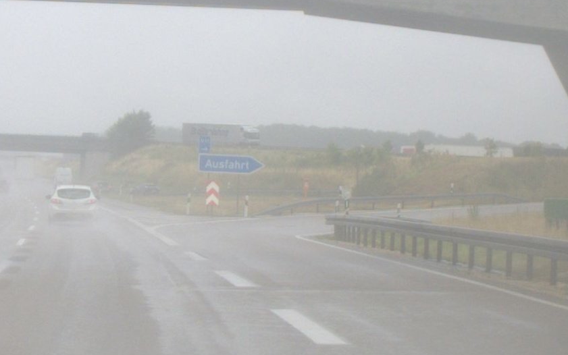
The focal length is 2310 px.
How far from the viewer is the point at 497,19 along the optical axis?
44343mm

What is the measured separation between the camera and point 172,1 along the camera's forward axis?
46741mm

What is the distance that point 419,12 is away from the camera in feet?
146

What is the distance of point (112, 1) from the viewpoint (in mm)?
46879
